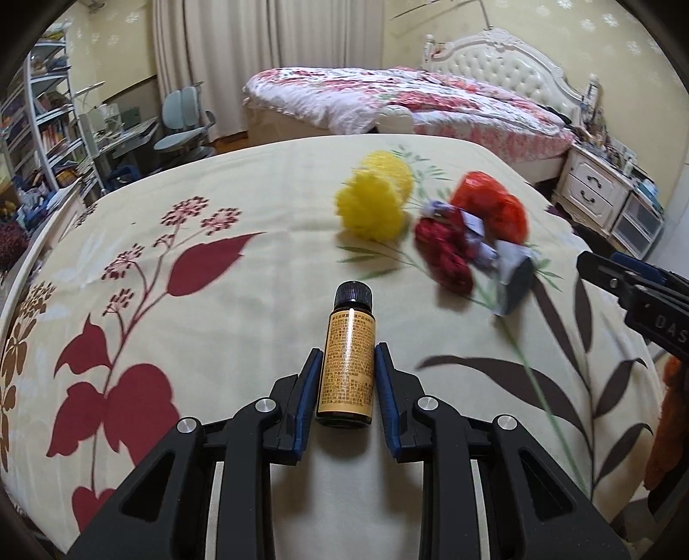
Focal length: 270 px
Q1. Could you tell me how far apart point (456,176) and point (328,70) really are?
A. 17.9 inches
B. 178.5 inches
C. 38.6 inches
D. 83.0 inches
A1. D. 83.0 inches

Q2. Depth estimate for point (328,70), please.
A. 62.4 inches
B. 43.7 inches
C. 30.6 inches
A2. A. 62.4 inches

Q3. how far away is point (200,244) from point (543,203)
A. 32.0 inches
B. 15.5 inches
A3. B. 15.5 inches

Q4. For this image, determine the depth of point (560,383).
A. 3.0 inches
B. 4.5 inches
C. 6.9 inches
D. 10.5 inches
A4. B. 4.5 inches

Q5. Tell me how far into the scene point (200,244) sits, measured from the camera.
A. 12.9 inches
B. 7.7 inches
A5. B. 7.7 inches

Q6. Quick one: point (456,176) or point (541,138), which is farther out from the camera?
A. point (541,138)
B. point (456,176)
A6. A. point (541,138)

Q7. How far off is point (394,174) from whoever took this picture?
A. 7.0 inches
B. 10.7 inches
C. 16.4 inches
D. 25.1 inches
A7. A. 7.0 inches

